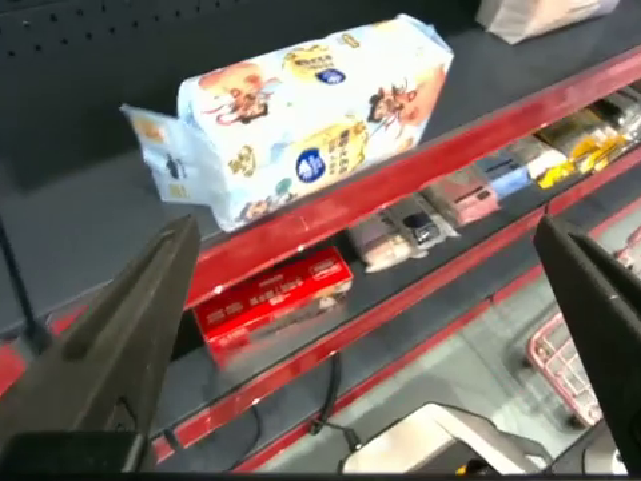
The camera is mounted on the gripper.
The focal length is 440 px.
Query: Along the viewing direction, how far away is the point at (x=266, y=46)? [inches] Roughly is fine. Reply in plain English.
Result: From the lens, the point at (x=266, y=46) is about 18 inches away.
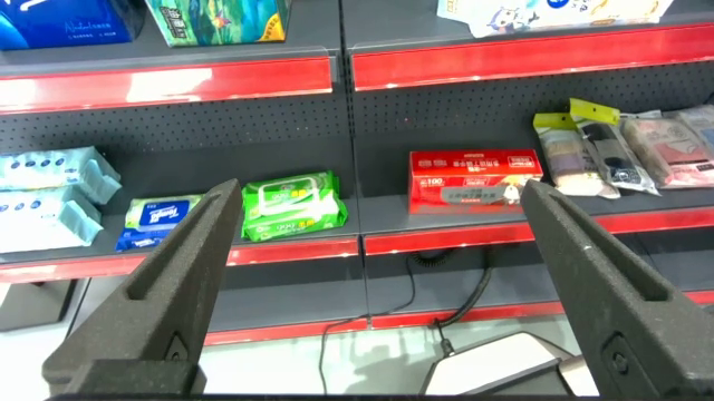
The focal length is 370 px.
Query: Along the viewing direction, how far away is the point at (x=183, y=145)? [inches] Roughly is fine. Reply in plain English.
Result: From the lens, the point at (x=183, y=145) is about 31 inches away.
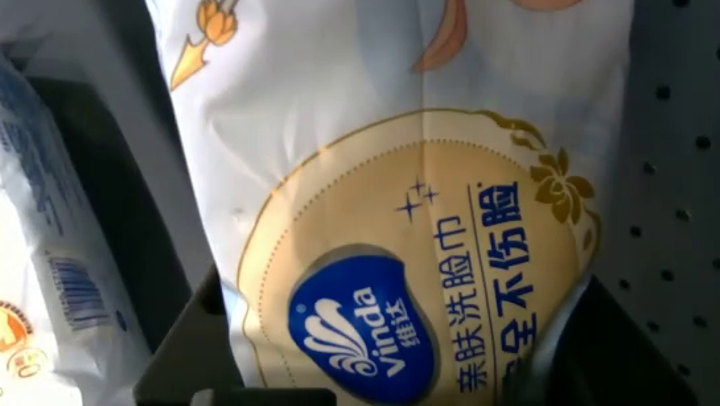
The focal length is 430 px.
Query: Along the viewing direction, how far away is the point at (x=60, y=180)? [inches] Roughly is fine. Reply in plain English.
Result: From the lens, the point at (x=60, y=180) is about 7 inches away.
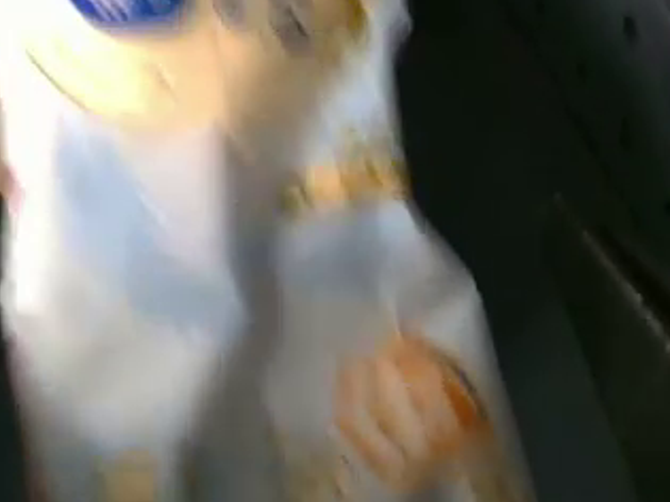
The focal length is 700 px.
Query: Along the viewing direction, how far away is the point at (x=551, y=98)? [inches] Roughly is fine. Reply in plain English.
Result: From the lens, the point at (x=551, y=98) is about 9 inches away.
